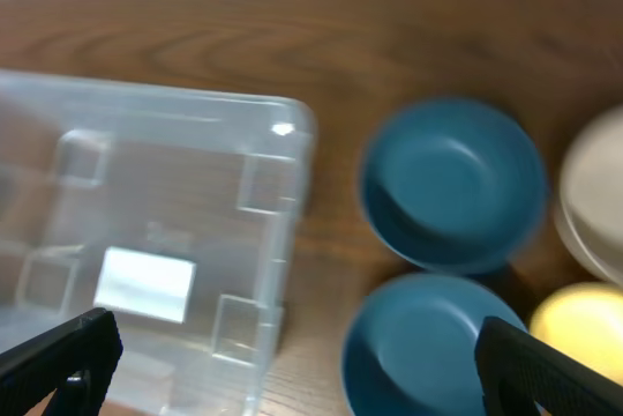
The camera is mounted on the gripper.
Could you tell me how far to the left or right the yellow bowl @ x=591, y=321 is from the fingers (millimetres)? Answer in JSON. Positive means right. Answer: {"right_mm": 287}
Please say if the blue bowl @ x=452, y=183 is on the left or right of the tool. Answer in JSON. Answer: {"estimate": "right"}
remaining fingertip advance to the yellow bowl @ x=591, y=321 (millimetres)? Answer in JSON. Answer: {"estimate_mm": 210}
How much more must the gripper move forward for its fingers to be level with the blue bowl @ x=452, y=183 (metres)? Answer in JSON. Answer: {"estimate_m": 0.310}
